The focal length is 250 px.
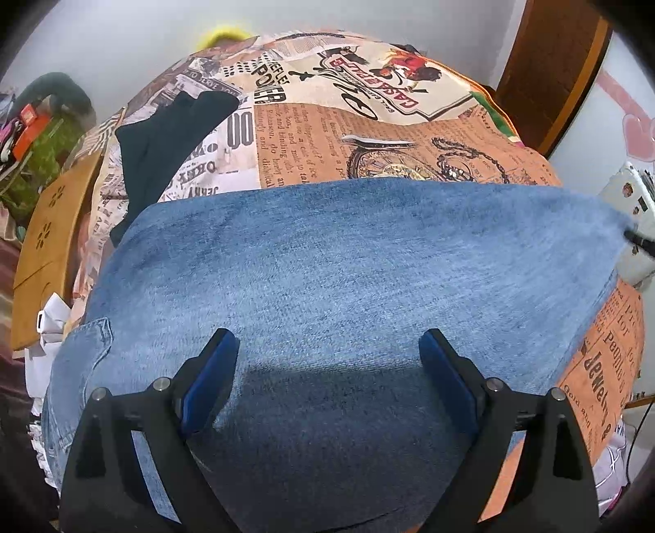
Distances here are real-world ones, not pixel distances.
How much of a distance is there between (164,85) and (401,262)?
69.3cm

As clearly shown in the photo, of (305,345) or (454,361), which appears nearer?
(454,361)

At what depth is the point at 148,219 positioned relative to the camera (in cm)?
16.6

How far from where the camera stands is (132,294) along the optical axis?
0.141m

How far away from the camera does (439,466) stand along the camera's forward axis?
0.256ft

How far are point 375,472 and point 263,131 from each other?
12.04 inches

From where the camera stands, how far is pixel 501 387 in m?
0.063

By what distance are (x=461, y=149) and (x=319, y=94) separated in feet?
0.722

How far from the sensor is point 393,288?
0.144 meters

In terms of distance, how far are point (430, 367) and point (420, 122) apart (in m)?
0.387

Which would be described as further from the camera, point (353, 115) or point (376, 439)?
point (353, 115)

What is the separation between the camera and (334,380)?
0.107 meters

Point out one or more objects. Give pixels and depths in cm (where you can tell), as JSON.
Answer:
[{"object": "back pocket", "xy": [88, 345]}, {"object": "wooden lap desk", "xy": [45, 246]}, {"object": "printed bedspread", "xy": [369, 123], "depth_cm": 31.5}, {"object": "black garment", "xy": [168, 135], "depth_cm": 33.0}, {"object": "blue denim pants", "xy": [336, 263], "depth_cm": 15.6}]

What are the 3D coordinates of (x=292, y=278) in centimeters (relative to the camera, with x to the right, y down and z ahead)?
(-2.2, 0.8, 14.7)

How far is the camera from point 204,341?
4.69 inches

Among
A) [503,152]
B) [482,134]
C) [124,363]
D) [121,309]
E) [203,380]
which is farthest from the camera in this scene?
[482,134]

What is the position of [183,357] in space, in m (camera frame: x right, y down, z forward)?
(-0.079, 0.050, 0.113)

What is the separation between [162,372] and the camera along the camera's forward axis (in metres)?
0.107
